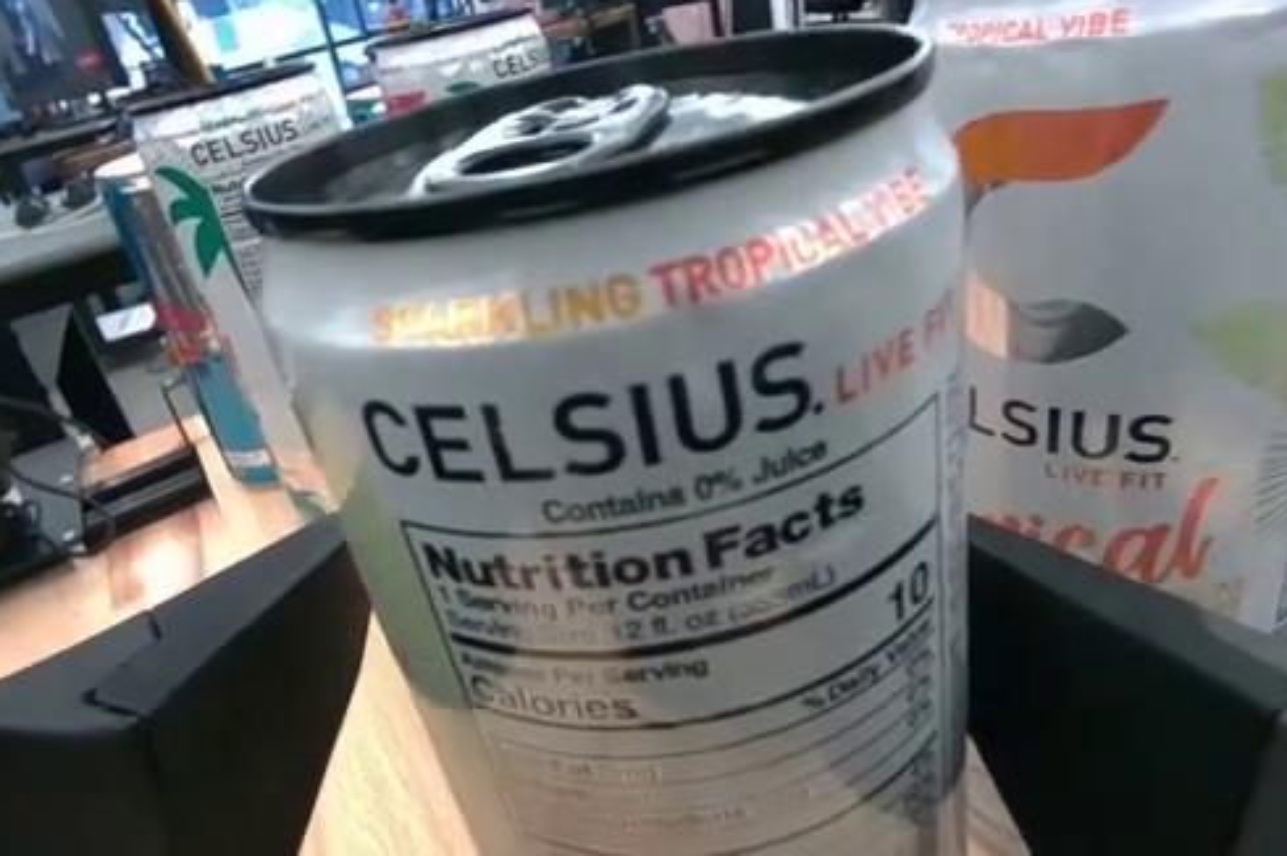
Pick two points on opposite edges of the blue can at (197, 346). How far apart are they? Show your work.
Physical size ≈ 13.5 cm
Opposite edges: (113, 160), (259, 483)
Apparent size = √((259 − 113)² + (483 − 160)²) = 354 px
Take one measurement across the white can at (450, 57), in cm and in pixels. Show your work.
Physical size ≈ 5.5 cm
Opposite edges: (376, 79), (543, 31)
Apparent size = √((543 − 376)² + (79 − 31)²) = 174 px
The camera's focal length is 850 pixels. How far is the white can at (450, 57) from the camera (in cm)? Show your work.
Depth = focal length × physical size ÷ apparent size = 850 × 5.5 ÷ 174 = 26.9 cm
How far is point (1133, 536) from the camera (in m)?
0.11
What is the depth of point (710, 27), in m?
4.38
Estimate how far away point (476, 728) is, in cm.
7.6
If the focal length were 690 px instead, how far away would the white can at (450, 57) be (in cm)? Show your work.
Depth = focal length × physical size ÷ apparent size = 690 × 5.5 ÷ 174 = 21.8 cm
